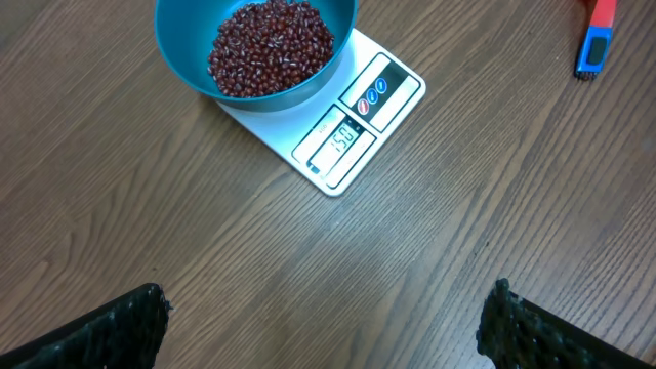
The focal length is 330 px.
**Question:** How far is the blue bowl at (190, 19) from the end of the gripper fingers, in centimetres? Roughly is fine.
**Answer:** 30 cm.

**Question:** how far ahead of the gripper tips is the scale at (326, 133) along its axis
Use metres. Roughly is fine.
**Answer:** 0.24 m more.

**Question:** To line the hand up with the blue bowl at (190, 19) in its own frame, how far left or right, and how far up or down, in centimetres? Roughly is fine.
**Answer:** The gripper should go 13 cm left and 8 cm up.

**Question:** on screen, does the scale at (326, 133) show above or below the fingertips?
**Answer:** In the shot, the scale at (326, 133) is above the fingertips.

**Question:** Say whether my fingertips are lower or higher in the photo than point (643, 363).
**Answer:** The fingertips are higher in the photo.

